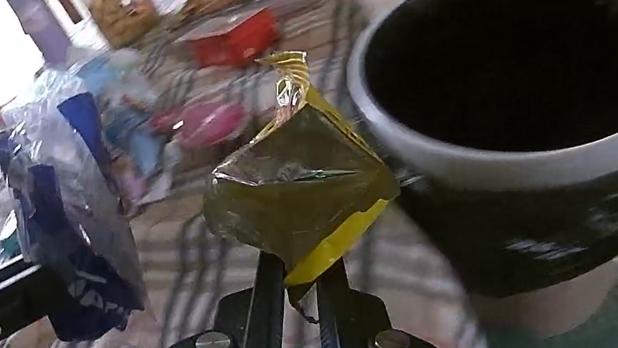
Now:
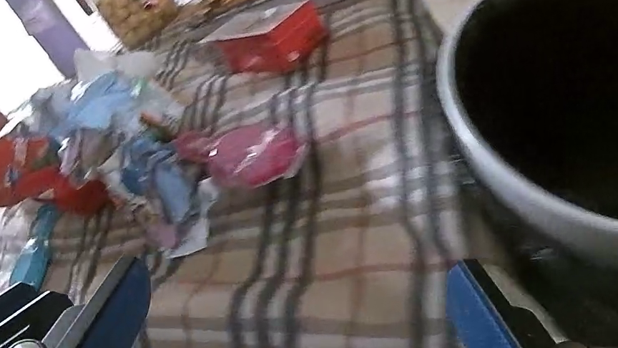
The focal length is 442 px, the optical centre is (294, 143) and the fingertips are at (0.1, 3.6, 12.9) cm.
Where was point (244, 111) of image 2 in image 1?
[207, 94]
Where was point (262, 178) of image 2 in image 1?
[212, 139]
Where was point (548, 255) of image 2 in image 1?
[417, 182]
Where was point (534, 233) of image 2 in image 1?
[406, 165]
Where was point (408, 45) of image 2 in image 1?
[340, 43]
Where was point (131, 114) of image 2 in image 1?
[116, 90]
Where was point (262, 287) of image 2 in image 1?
[205, 218]
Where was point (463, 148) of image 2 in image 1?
[358, 109]
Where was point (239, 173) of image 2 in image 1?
[195, 136]
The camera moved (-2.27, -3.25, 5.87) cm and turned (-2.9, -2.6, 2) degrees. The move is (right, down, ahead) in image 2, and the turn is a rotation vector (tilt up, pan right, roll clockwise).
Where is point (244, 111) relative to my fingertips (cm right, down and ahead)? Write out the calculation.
Match in image 1: (207, 94)
Lens distortion: small
Without the rotation = (207, 94) rotated by (2.9, 2.6, -2) degrees = (225, 74)
Parallax in y = 74 − 111 = -37 px
Pixels from centre = 74 − 143 = -69 px
Depth = (focal length × move down − pixels from centre × move ahead) ÷ parallax = (442 × (-3.25) − (-69) × 5.87) ÷ (-37) = (-1436.5 − (-405.03)) ÷ (-37) = -1031.47 ÷ (-37) = 27.9 cm
Right of the camera = (x − centre x) × depth ÷ focal length = (244 − 294) × 27.9 ÷ 442 = -3.2 cm
Down from the camera = (y − centre y) × depth ÷ focal length = (111 − 143) × 27.9 ÷ 442 = -2.0 cm
From the fingertips = (right, down, depth) − fingertips = (-3.2, -2.0, 27.9) − (0.1, 3.6, 12.9) = (-3.3, -5.6, 15.0) cm
Would the fingertips close on that exact spot? no
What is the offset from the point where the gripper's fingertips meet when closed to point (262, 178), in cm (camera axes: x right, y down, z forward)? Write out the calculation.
Match in image 1: (212, 139)
Lens distortion: small
Without the rotation = (212, 139) rotated by (2.9, 2.6, -2) degrees = (232, 119)
Parallax in y = 119 − 178 = -59 px
Pixels from centre = 119 − 143 = -24 px
Depth = (focal length × move down − pixels from centre × move ahead) ÷ parallax = (442 × (-3.25) − (-24) × 5.87) ÷ (-59) = (-1436.5 − (-140.88)) ÷ (-59) = -1295.62 ÷ (-59) = 22.0 cm
Right of the camera = (x − centre x) × depth ÷ focal length = (262 − 294) × 22.0 ÷ 442 = -1.6 cm
Down from the camera = (y − centre y) × depth ÷ focal length = (178 − 143) × 22.0 ÷ 442 = 1.7 cm
From the fingertips = (right, down, depth) − fingertips = (-1.6, 1.7, 22.0) − (0.1, 3.6, 12.9) = (-1.7, -1.9, 9.1) cm
Would the fingertips close on that exact spot? no
